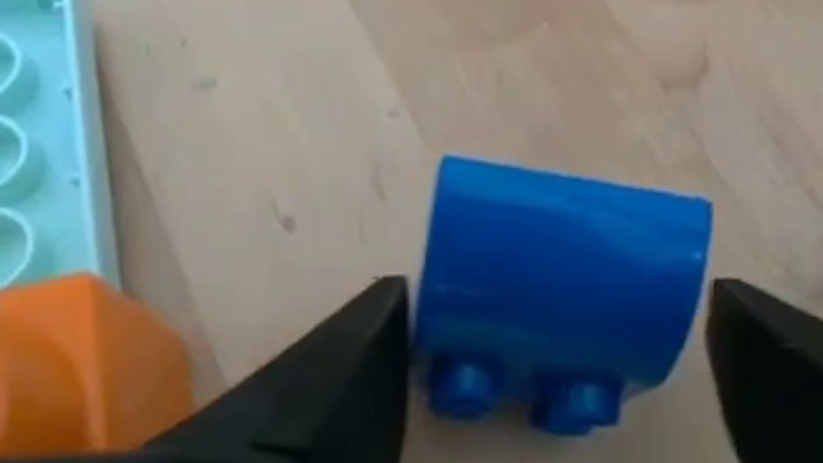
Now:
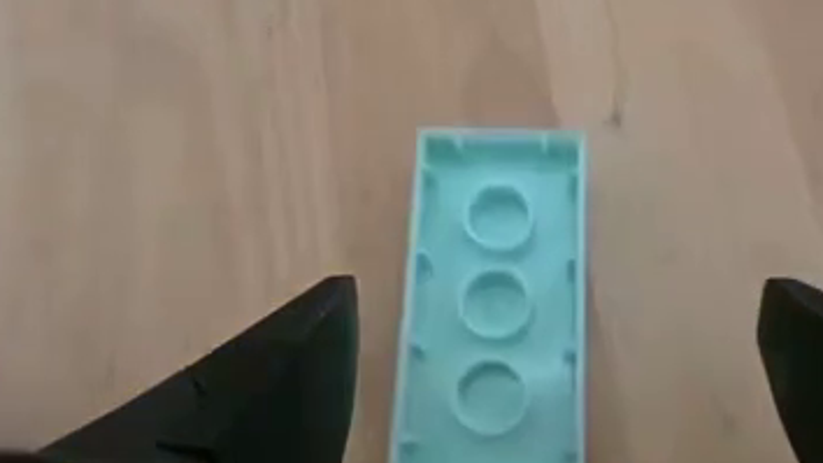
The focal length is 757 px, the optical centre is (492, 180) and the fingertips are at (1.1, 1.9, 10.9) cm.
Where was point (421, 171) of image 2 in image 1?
out of view
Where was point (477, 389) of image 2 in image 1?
out of view
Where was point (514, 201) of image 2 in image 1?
[3, 55]
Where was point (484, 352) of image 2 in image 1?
out of view
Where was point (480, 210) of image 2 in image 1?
out of view
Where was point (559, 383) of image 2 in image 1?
[71, 213]
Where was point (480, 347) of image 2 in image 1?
out of view
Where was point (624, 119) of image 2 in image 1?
out of view
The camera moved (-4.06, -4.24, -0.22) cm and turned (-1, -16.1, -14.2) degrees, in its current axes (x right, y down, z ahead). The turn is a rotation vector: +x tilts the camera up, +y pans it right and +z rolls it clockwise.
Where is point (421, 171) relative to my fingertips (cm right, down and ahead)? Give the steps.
Match in image 1: out of view, so can't triangulate
Depth ~ 14.1 cm
Right of the camera = (x - centre x) * depth / focal length = (421 - 492) * 14.1 / 757 = -1.3 cm
Down from the camera = (y - centre y) * depth / focal length = (171 - 180) * 14.1 / 757 = -0.2 cm
From the fingertips = (right, down, depth) - fingertips = (-1.3, -0.2, 14.1) - (1.1, 1.9, 10.9) = (-2.4, -2.1, 3.2) cm
Between the fingers? no
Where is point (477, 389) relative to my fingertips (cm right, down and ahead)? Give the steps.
Match in image 1: out of view, so can't triangulate
Depth ~ 12.7 cm
Right of the camera = (x - centre x) * depth / focal length = (477 - 492) * 12.7 / 757 = -0.3 cm
Down from the camera = (y - centre y) * depth / focal length = (389 - 180) * 12.7 / 757 = 3.5 cm
From the fingertips = (right, down, depth) - fingertips = (-0.3, 3.5, 12.7) - (1.1, 1.9, 10.9) = (-1.4, 1.6, 1.8) cm
Between the fingers? no
